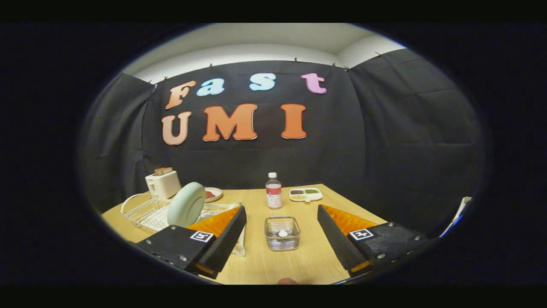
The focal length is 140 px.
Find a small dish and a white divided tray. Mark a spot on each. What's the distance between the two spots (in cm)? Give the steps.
Small dish: at (212, 194), depth ≈ 66.7 cm
White divided tray: at (305, 195), depth ≈ 62.9 cm
Gap in the image plane ≈ 46.8 cm
Depth gap = 66.7 - 62.9 = 3.8 cm
Straight-line distance = √(gap in the image plane² + depth gap²) = √(46.8² + 3.8²) = 47.0 cm
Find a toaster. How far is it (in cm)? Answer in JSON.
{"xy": [162, 182], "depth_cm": 52.0}
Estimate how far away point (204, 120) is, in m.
0.79
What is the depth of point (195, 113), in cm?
78.1
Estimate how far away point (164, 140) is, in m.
0.77
